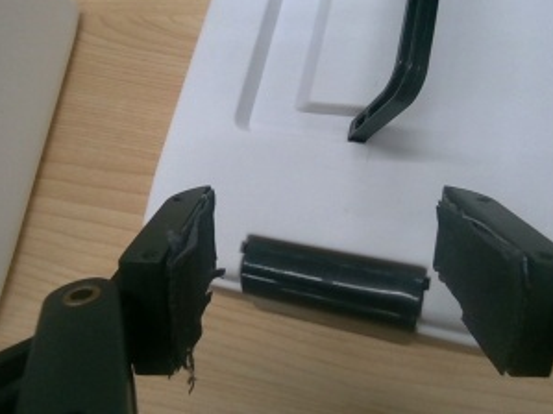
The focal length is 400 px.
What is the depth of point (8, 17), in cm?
21.0
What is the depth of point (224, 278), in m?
0.16
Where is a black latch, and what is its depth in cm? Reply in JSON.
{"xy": [335, 281], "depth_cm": 14.6}
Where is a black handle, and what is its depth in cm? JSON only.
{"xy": [404, 65], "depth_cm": 12.3}
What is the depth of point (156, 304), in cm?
7.0
